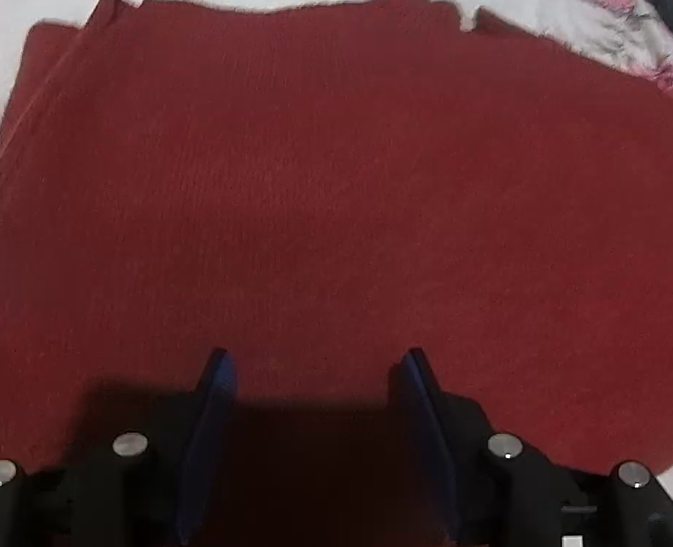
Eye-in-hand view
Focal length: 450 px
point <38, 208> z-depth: 131mm
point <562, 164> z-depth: 203mm
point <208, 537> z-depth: 100mm
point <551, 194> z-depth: 192mm
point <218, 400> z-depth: 101mm
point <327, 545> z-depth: 110mm
